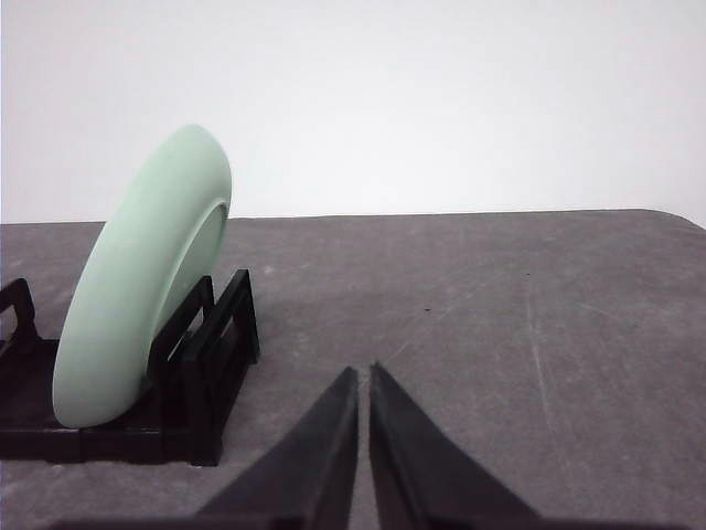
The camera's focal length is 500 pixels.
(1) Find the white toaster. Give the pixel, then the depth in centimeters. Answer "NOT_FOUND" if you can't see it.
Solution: NOT_FOUND
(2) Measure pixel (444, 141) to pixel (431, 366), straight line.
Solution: I'd say 40 cm.
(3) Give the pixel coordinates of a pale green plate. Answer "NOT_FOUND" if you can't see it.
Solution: (138, 287)
